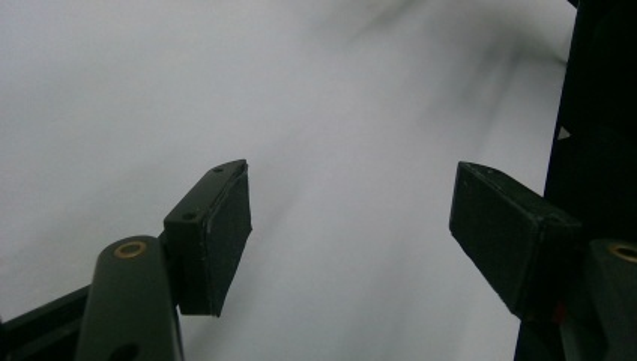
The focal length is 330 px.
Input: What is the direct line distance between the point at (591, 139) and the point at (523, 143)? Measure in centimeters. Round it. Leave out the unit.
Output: 7
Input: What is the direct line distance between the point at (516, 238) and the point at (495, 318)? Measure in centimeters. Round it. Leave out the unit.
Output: 15
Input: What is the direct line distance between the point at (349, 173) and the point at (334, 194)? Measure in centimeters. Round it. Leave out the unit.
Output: 2
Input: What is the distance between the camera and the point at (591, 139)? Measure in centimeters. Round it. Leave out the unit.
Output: 29
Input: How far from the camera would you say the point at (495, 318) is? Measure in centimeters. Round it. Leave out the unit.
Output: 19
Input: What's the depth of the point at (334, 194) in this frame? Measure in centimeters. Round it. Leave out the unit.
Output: 19
